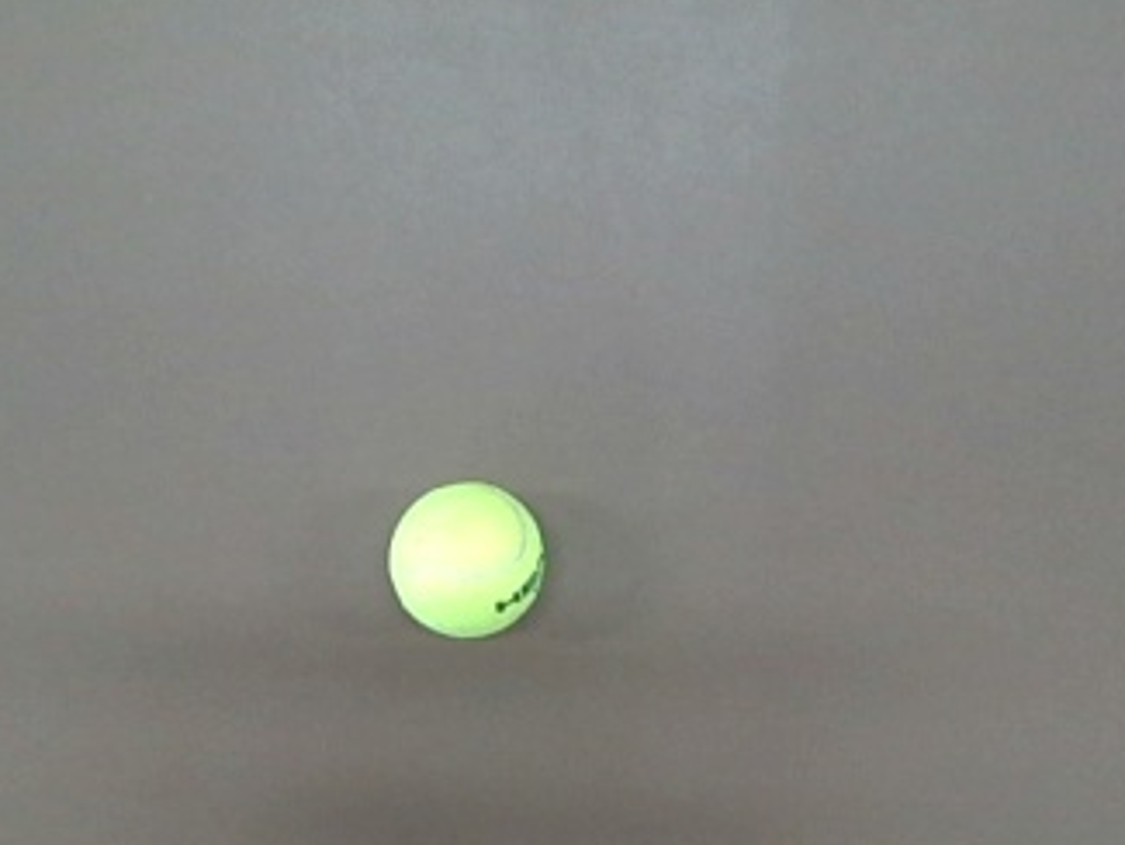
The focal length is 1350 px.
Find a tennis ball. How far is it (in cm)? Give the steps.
Location: (472, 559)
Edge pixels: (389, 561), (545, 561)
Size in the image = 545 - 389 = 156 px
Physical size ≈ 6.5 cm
Depth = focal length * physical size / size in the image = 1350 * 6.5 / 156 = 56.2 cm
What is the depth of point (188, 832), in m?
0.64
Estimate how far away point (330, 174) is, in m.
0.57
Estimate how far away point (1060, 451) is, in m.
0.59
